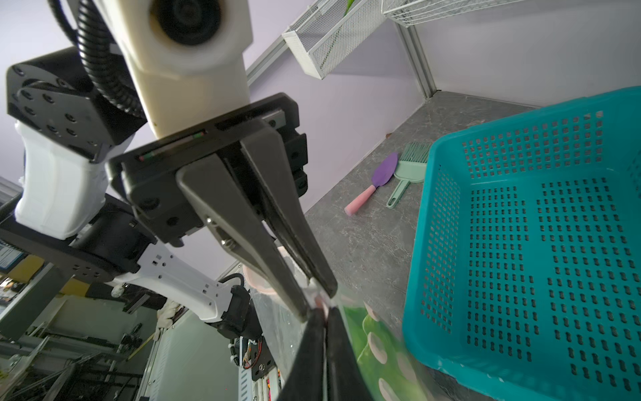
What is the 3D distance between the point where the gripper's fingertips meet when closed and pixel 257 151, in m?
0.080

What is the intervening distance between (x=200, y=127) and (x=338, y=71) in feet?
2.006

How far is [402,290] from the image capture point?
41.4cm

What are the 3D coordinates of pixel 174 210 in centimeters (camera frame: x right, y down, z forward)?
(-7.3, 0.7, 11.1)

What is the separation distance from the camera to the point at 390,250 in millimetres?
477

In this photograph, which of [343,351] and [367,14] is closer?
[343,351]

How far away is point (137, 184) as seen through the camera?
97 mm

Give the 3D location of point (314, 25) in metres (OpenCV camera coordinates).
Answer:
(-0.019, -0.393, 0.559)

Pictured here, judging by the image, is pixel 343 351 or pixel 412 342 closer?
pixel 343 351

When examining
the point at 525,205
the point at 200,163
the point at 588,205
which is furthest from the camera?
the point at 525,205

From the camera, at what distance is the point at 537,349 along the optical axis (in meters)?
0.272

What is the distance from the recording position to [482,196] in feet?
1.382

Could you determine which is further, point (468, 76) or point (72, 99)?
point (468, 76)

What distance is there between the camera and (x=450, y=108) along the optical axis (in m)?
0.619

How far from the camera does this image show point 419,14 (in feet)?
1.278

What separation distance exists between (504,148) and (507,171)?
0.152ft

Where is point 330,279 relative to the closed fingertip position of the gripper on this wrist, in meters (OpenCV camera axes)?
(0.003, -0.013, 0.014)

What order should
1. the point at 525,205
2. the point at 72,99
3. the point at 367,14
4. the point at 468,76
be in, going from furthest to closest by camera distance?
the point at 468,76, the point at 367,14, the point at 525,205, the point at 72,99

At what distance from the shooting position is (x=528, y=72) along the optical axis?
0.450 meters

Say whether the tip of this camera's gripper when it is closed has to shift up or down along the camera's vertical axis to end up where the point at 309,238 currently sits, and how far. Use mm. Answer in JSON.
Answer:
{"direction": "up", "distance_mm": 31}

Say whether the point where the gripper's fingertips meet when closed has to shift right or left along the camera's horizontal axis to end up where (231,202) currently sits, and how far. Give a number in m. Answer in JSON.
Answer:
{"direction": "left", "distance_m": 0.041}

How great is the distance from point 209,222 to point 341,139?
65.6 cm

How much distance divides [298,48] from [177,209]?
51.1 cm

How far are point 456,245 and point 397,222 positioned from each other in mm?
138

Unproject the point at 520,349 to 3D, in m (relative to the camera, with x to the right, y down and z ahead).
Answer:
(0.250, 0.182, 0.283)

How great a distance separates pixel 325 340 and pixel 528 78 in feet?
2.062

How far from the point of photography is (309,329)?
0.260ft
